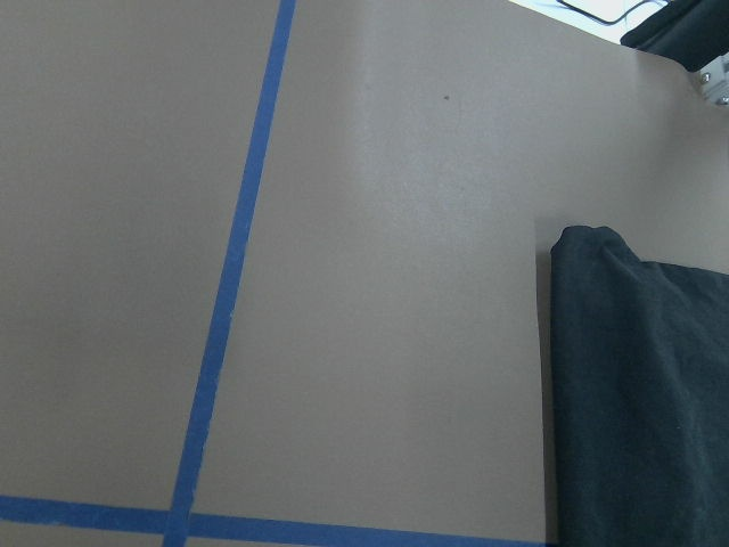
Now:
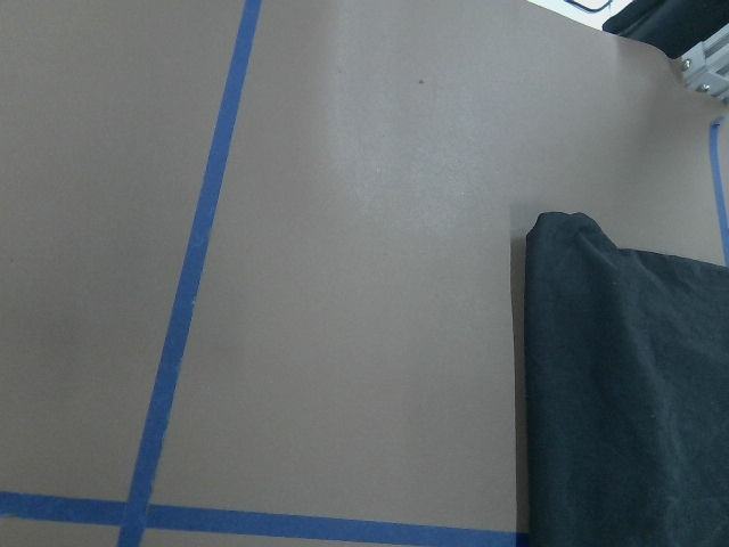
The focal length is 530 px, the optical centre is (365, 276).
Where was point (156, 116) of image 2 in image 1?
[193, 134]
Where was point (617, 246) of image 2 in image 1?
[641, 259]
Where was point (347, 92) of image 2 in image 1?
[376, 109]
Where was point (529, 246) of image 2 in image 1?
[554, 259]
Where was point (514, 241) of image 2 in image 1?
[539, 254]
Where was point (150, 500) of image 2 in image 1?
[192, 509]
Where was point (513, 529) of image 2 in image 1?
[542, 539]
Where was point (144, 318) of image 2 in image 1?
[184, 331]
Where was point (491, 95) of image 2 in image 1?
[514, 110]
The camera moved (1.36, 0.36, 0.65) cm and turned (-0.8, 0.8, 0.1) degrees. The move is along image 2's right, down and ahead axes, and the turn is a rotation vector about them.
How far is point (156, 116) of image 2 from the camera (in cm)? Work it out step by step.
In image 1: (193, 134)
Lens distortion: small
With the camera's turn undone = (193, 134) rotated by (0.8, -0.8, -0.1) degrees = (184, 126)
Shift in x = 184 − 156 = 28 px
Pixels from centre = 184 − 365 = -181 px
Depth = (focal length × move right − pixels from centre × move ahead) / shift = (530 × 1.36 − (-181) × 0.65) / 28 = (720.8 − (-117.65)) / 28 = 838.45 / 28 = 29.9 cm
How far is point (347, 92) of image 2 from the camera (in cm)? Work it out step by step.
In image 1: (376, 109)
Lens distortion: small
With the camera's turn undone = (376, 109) rotated by (0.8, -0.8, -0.1) degrees = (368, 101)
Shift in x = 368 − 347 = 21 px
Pixels from centre = 368 − 365 = 3 px
Depth = (focal length × move right − pixels from centre × move ahead) / shift = (530 × 1.36 − 3 × 0.65) / 21 = (720.8 − 1.95) / 21 = 718.85 / 21 = 34.2 cm
